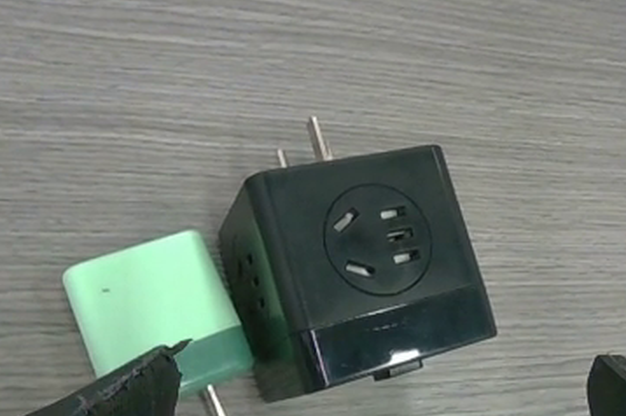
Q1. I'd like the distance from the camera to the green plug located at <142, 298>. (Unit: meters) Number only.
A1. 0.189

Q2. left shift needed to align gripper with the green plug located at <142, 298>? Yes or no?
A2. yes

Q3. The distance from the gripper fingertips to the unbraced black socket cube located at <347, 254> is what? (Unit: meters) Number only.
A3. 0.043

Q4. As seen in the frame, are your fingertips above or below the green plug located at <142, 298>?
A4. below

